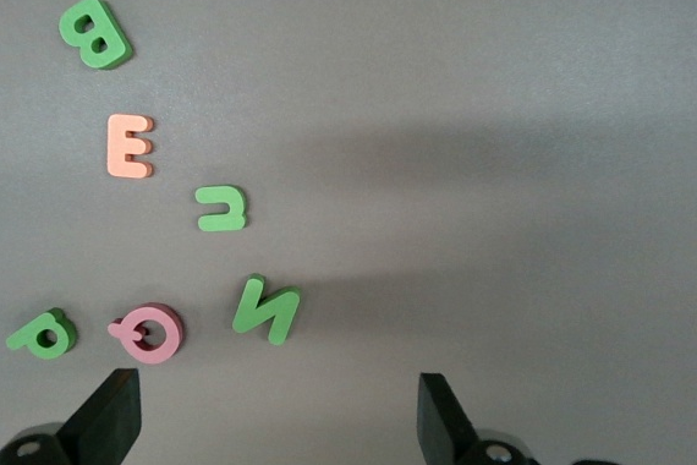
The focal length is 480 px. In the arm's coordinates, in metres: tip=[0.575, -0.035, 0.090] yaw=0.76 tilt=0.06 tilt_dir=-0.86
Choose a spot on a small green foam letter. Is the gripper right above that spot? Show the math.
Small green foam letter: pixel (89, 27)
Spot straight below the gripper: (290, 309)
Offset right in the image: about -0.096 m
Offset up in the image: about 0.147 m
Image right, in the arm's axes = (cos(yaw), sin(yaw)) = (cos(0.76), sin(0.76)) = (0.725, 0.689)
Image up, in the arm's axes = (-sin(yaw), cos(yaw)) = (-0.689, 0.725)
Move = offset right * image right + offset up * image up = -0.096 * (0.725, 0.689) + 0.147 * (-0.689, 0.725) = (-0.171, 0.040) m
New position = tip + move = (0.575, -0.035) + (-0.171, 0.040) = (0.404, 0.005) m
Distance to move = sqrt((-0.171)^2 + 0.040^2) = 0.176 m
Lined up (within 0.02 m)? 0.176 >= 0.02, so no
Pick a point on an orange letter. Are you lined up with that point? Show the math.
Orange letter: pixel (122, 125)
Spot straight below the gripper: (290, 309)
Offset right in the image: about -0.080 m
Offset up in the image: about 0.098 m
Image right, in the arm's axes = (cos(yaw), sin(yaw)) = (cos(0.76), sin(0.76)) = (0.725, 0.689)
Image up, in the arm's axes = (-sin(yaw), cos(yaw)) = (-0.689, 0.725)
Move = offset right * image right + offset up * image up = -0.080 * (0.725, 0.689) + 0.098 * (-0.689, 0.725) = (-0.126, 0.016) m
New position = tip + move = (0.575, -0.035) + (-0.126, 0.016) = (0.449, -0.019) m
Distance to move = sqrt((-0.126)^2 + 0.016^2) = 0.127 m
Lined up (within 0.02 m)? 0.127 >= 0.02, so no
